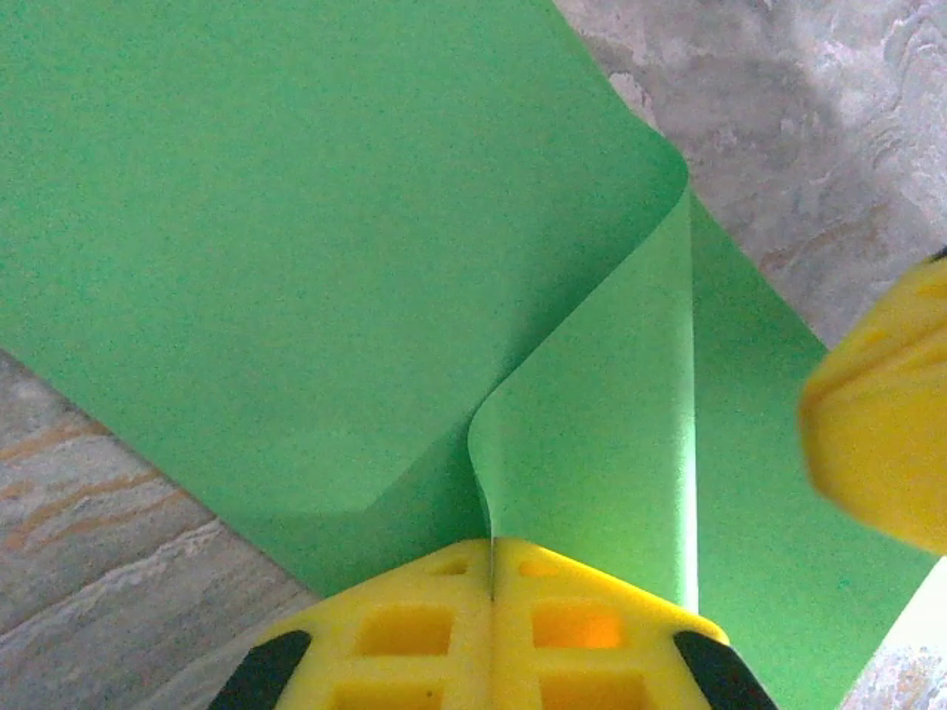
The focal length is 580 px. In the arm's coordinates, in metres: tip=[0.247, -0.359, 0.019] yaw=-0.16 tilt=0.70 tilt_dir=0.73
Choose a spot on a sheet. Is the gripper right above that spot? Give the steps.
Sheet: pixel (370, 252)
Going straight down, the gripper lands at: (481, 570)
Offset right in the image ≈ -0.020 m
Offset up in the image ≈ 0.049 m
Image right, in the arm's axes = (cos(yaw), sin(yaw)) = (cos(-0.16), sin(-0.16)) = (0.987, -0.159)
Image up, in the arm's axes = (-sin(yaw), cos(yaw)) = (0.159, 0.987)
Move = offset right × image right + offset up × image up = -0.020 × (0.987, -0.159) + 0.049 × (0.159, 0.987) = (-0.012, 0.052) m
Target = tip + move = (0.247, -0.359) + (-0.012, 0.052) = (0.235, -0.307) m
Distance to move = √((-0.012)² + 0.052²) = 0.053 m
Lined up (within 0.02 m)? 0.053 ≥ 0.02, so no
